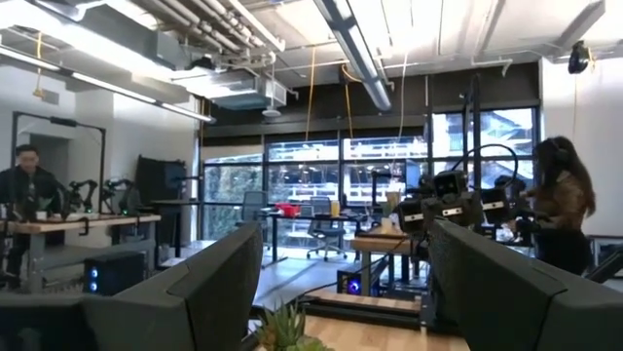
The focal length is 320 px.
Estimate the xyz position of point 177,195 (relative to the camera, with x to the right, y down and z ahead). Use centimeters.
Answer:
(-207.7, 25.0, 477.5)

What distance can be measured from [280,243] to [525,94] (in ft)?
14.464

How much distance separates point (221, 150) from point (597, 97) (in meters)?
5.802

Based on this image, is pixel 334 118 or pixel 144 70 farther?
pixel 334 118

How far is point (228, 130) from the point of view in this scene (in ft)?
18.775

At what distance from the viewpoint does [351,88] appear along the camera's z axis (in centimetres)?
528.6

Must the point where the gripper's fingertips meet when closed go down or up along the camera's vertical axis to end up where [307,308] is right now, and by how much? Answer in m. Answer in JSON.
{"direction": "down", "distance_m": 0.312}

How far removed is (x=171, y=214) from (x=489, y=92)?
5.045 meters

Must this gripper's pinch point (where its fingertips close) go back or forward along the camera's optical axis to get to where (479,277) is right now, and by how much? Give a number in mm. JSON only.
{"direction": "back", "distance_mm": 33}

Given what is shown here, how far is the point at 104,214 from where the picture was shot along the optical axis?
11.960ft

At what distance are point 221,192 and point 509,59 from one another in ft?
16.517

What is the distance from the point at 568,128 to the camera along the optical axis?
436.0cm

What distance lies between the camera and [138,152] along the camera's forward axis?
4521mm

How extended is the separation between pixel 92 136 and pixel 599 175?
6785 mm

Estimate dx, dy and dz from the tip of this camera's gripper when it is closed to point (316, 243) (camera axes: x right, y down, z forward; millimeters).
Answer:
(29, 1036, 5082)

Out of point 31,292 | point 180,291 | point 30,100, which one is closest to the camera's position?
point 180,291

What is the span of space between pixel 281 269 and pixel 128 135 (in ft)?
9.576

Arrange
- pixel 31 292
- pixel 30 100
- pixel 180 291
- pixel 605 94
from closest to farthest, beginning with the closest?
pixel 180 291
pixel 31 292
pixel 30 100
pixel 605 94

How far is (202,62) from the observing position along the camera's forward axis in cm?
385.6

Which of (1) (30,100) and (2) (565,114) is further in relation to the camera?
(2) (565,114)

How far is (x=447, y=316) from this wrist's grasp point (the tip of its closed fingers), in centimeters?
72.1

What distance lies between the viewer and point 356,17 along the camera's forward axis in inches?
102.38

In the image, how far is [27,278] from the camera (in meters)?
3.049

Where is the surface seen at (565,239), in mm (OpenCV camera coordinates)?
(1333, 321, 1659)

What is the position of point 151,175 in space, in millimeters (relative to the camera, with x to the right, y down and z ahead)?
(-2342, -57, 4507)

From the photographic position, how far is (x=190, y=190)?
5125mm
